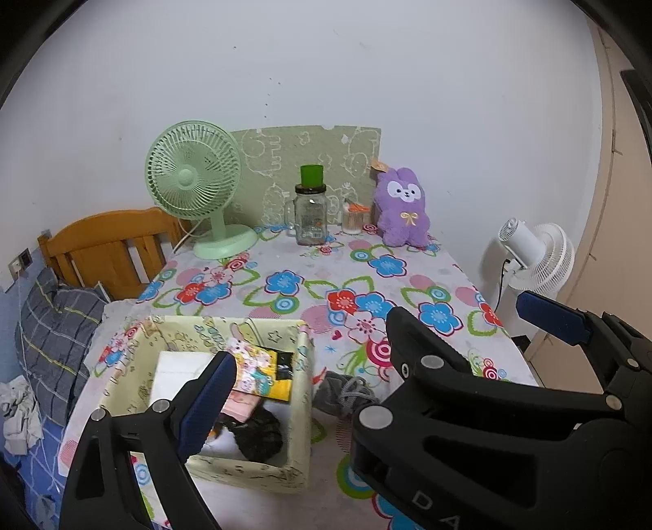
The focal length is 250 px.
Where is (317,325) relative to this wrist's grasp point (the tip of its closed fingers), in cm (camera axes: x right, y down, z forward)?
(-1.7, 2.6, 25.1)

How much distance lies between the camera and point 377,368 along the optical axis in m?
0.313

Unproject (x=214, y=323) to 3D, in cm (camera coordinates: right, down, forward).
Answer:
(-12.2, 4.1, 24.6)

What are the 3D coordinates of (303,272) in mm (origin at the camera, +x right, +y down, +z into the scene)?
(-51, -26, 504)

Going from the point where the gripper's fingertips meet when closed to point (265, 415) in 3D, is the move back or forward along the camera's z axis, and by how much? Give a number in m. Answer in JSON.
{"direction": "forward", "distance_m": 0.088}

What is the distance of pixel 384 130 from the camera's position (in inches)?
22.39

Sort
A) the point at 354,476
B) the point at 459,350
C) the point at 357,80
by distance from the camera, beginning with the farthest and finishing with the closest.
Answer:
the point at 357,80
the point at 459,350
the point at 354,476

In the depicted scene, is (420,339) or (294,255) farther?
(294,255)

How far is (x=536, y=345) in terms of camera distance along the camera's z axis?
103.1 centimetres

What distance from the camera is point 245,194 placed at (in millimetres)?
653

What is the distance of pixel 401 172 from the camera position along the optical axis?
0.613 m

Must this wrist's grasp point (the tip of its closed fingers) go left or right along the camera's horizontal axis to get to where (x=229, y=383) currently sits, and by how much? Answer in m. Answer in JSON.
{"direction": "left", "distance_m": 0.044}

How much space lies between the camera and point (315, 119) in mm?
546

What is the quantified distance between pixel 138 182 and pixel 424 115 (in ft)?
2.862

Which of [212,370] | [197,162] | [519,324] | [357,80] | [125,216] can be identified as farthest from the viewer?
[519,324]

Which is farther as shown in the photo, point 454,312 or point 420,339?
point 454,312

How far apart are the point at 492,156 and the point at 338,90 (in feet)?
1.670

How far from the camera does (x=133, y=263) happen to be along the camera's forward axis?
726mm

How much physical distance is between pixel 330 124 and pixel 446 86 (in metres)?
0.360

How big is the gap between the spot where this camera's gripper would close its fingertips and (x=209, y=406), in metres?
0.069

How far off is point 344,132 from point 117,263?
0.904m

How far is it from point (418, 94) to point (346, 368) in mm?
687

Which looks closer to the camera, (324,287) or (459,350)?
(459,350)

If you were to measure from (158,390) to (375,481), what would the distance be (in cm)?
24.6

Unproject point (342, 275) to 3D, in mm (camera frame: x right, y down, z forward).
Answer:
(27, -19, 495)

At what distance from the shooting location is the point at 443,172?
0.635 metres

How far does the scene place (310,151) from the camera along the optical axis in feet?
1.961
